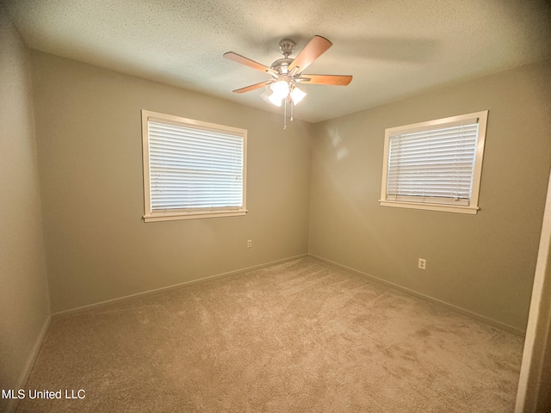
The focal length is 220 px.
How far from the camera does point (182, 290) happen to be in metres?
2.78

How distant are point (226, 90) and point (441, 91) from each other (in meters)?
2.44

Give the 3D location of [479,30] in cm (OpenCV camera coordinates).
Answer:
(141, -122, 153)

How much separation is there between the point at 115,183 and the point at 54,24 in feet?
4.26

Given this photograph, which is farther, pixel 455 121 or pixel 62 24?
pixel 455 121

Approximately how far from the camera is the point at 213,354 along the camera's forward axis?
173 cm

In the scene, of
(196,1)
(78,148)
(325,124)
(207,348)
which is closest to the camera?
(196,1)

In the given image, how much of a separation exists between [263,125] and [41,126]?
2.40 m

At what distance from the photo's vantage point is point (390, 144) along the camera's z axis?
294 centimetres

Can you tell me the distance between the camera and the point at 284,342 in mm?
1881

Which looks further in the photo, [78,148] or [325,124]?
[325,124]

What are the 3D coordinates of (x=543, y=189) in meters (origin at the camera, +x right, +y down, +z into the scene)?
(2.29, -0.14, 1.89)

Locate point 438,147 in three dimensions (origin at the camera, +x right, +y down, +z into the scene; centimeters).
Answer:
(186, -67, 252)

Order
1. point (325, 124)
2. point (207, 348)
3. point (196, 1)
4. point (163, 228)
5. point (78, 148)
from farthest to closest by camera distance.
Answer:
1. point (325, 124)
2. point (163, 228)
3. point (78, 148)
4. point (207, 348)
5. point (196, 1)

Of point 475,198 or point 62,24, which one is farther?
point 475,198

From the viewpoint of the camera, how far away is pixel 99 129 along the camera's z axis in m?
2.19

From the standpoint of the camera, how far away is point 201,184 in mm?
2883

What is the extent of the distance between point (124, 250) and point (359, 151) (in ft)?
10.8

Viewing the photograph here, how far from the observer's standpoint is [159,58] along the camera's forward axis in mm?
1995

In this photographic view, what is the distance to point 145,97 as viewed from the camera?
2414mm

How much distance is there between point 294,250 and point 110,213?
109 inches

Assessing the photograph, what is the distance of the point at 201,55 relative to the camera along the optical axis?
1.94m

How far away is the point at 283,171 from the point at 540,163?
279cm
